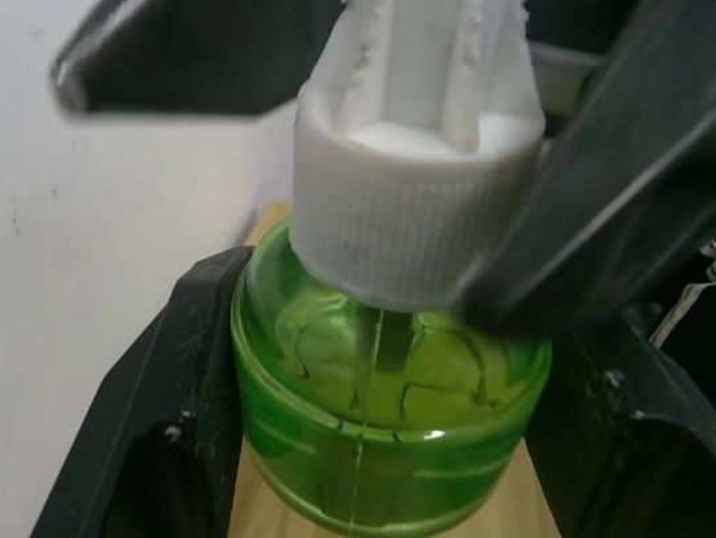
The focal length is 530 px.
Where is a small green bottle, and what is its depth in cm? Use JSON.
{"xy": [385, 417], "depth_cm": 6.0}
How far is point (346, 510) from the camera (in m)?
0.07
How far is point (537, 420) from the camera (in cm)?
7.2
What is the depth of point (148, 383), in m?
0.06
